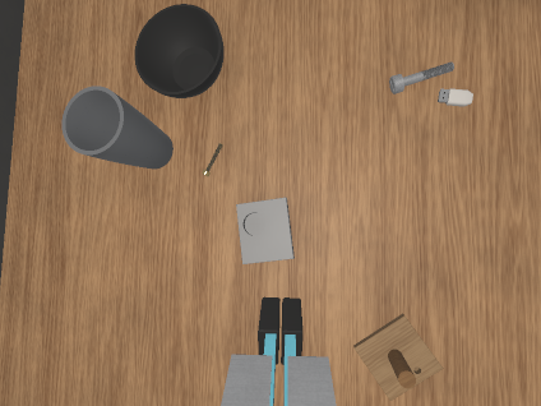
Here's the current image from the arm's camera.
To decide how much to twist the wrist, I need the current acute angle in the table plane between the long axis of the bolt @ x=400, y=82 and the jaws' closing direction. 16 degrees
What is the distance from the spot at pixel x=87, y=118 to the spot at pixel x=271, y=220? 9 inches
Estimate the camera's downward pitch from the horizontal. 77 degrees
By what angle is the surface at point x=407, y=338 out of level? 0 degrees
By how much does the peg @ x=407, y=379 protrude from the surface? 2 inches
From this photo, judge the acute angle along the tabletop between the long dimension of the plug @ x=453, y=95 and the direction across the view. 11 degrees
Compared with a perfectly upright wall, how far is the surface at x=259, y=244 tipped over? 90 degrees
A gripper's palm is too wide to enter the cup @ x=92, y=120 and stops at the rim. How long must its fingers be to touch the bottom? 4 inches
